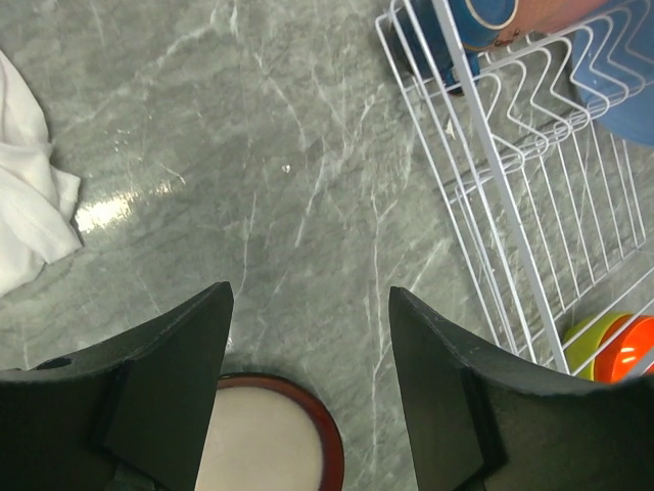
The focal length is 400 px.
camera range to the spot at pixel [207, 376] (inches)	4.8
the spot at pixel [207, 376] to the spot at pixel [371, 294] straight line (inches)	10.7
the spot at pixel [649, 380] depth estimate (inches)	1.4
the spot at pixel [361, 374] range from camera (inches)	15.2
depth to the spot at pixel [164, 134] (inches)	11.8
